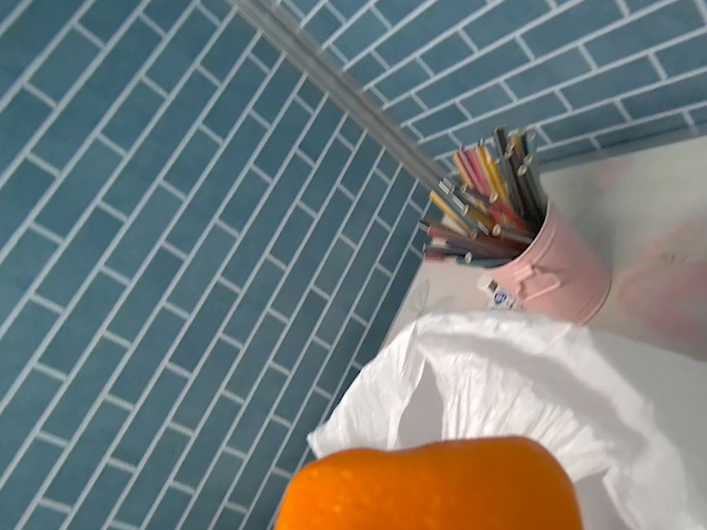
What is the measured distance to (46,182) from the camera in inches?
25.55

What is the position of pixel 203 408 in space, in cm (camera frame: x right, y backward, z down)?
(-19.9, -71.5, 18.9)

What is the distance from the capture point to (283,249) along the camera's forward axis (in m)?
0.774

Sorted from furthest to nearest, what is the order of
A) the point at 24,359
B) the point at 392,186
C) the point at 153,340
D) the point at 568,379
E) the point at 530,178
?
the point at 392,186 → the point at 153,340 → the point at 24,359 → the point at 530,178 → the point at 568,379

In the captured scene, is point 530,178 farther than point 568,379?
Yes

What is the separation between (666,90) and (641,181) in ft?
0.309

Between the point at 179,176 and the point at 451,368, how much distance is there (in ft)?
1.914

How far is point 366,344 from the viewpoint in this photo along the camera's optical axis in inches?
32.83

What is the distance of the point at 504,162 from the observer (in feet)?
1.475

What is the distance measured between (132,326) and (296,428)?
0.878 feet

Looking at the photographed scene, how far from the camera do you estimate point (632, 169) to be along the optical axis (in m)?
0.533

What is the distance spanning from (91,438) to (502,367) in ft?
2.006

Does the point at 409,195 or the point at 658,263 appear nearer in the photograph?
the point at 658,263

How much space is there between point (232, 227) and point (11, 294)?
25.7 centimetres

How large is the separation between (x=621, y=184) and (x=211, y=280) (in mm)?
547

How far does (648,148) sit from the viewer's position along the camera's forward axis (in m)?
0.547

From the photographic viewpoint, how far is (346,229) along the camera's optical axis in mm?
823

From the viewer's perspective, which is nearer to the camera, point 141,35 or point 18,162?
point 18,162

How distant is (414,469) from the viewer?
0.241 ft

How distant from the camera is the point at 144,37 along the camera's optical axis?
0.703m

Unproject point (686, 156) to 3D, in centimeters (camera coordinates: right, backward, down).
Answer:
(35.5, -48.1, -10.8)

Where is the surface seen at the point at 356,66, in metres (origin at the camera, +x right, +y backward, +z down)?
(0.014, -0.775, -0.279)

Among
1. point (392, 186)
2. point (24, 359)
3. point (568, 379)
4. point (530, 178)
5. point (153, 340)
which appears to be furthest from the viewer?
point (392, 186)
